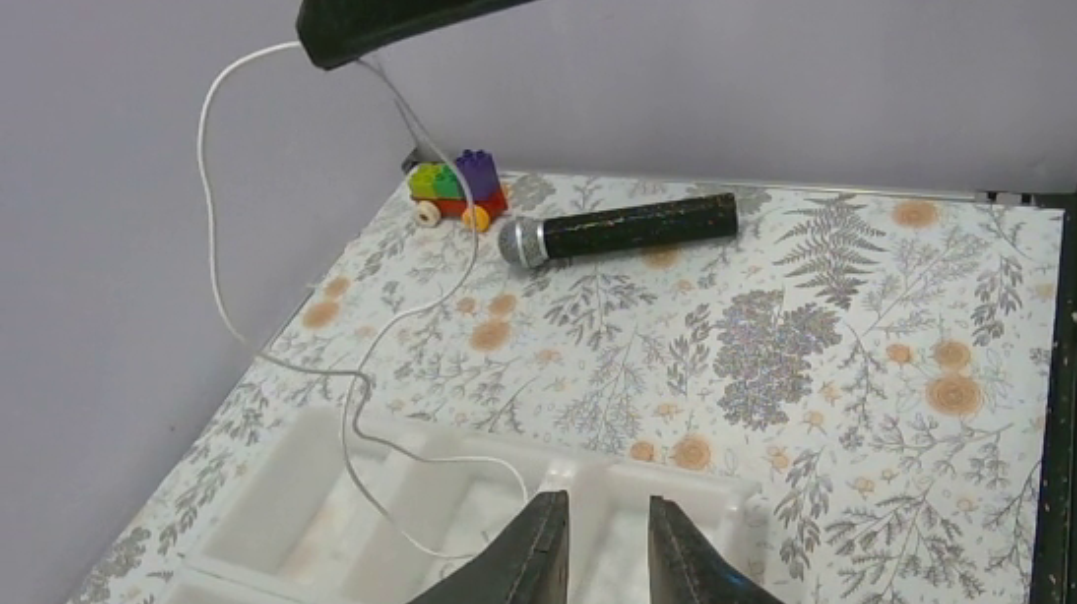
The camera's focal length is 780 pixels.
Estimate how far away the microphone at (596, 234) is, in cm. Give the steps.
Actual size ≈ 22.7 cm
Opposite edges: (501, 245), (737, 218)
Size in pixels = √((737 - 501)² + (245 - 218)²) = 238 px
Distance from the camera = focal length × actual size / size in pixels = 780 × 22.7 / 238 = 74.4 cm
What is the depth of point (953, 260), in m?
0.666
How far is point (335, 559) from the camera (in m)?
0.506
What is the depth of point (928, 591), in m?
0.496
